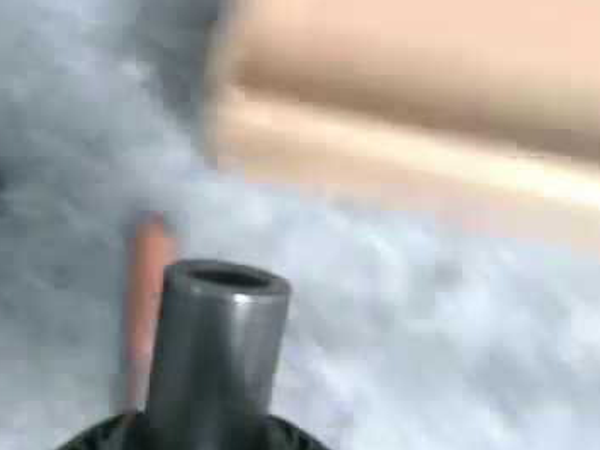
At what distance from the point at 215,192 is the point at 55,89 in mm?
41

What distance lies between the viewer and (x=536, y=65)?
174 millimetres

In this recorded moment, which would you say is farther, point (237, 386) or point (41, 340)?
point (41, 340)

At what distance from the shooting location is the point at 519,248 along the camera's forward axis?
171mm

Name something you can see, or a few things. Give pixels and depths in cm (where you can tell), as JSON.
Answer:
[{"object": "black sleeve", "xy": [213, 377], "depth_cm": 11.0}, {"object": "copper bolt", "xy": [148, 299]}, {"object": "cardboard box", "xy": [475, 157], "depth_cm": 11.9}]

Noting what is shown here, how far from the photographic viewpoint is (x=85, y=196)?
0.17 m

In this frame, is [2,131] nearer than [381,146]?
No

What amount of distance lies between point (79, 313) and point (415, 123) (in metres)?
0.08

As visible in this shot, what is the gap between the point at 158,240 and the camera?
0.527 feet

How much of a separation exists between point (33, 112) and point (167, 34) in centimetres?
3.4

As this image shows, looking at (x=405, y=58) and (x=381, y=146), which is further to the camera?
(x=405, y=58)

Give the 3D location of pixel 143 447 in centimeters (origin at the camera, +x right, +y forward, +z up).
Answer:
(-2.4, 11.6, -3.5)

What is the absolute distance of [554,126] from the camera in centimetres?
17.3

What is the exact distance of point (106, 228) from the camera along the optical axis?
164mm

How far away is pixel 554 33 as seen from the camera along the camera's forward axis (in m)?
0.17

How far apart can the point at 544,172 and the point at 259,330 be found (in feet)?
0.16

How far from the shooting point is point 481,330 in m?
0.17

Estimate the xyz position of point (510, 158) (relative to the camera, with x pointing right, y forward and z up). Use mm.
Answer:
(31, 120, 10)
